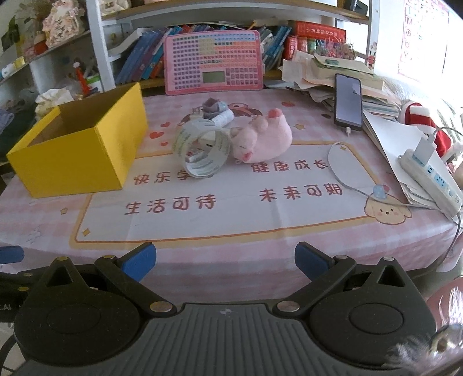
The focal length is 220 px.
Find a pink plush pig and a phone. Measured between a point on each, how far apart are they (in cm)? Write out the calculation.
Pink plush pig: pixel (263, 139), depth ≈ 32.0 cm
Phone: pixel (349, 101), depth ≈ 43.0 cm
Difference across the image ≈ 28.2 cm
Depth difference = 43.0 - 32.0 = 11.0 cm
Total distance = sqrt(difference across the image^2 + depth difference^2) = sqrt(28.2^2 + 11.0^2) = 30.3 cm
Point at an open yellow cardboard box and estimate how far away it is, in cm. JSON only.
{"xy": [78, 150], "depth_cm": 26.3}
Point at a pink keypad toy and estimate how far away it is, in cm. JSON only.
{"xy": [214, 62], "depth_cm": 59.8}
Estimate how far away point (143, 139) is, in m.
0.438
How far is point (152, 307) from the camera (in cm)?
5.5
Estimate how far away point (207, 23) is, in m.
0.563
